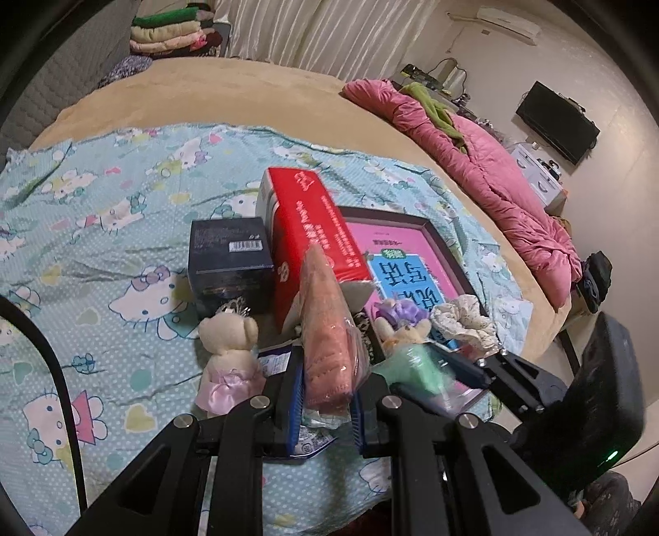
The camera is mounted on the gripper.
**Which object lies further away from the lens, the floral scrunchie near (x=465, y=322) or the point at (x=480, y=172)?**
point at (x=480, y=172)

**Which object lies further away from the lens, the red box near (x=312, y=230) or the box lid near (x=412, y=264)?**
box lid

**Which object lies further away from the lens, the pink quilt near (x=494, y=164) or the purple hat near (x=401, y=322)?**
pink quilt

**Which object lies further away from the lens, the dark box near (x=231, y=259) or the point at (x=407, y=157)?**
point at (x=407, y=157)

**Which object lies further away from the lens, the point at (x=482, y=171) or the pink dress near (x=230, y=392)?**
point at (x=482, y=171)

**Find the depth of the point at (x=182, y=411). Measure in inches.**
6.7

